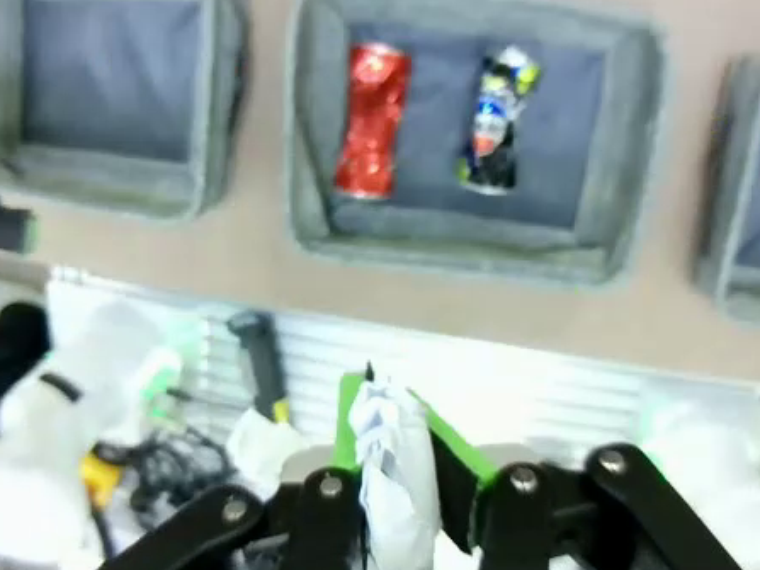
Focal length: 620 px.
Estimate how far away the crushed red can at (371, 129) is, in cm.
49.7
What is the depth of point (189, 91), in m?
0.550
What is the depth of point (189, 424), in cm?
83.3
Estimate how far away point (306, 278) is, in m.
0.600
